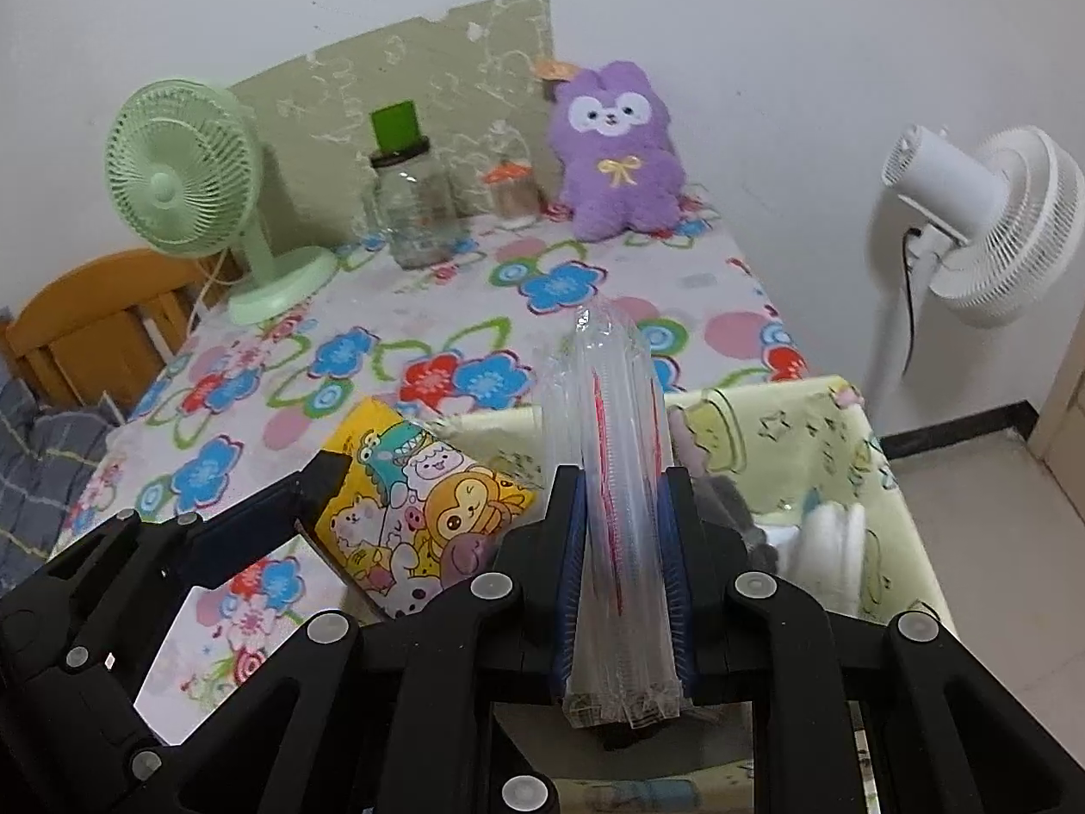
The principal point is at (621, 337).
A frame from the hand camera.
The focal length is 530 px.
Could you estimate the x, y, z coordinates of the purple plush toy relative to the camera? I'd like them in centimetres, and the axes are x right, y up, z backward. (0.7, 18.1, -53.7)
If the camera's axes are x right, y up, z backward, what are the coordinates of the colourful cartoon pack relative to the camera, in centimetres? (-5.2, -4.3, -12.4)
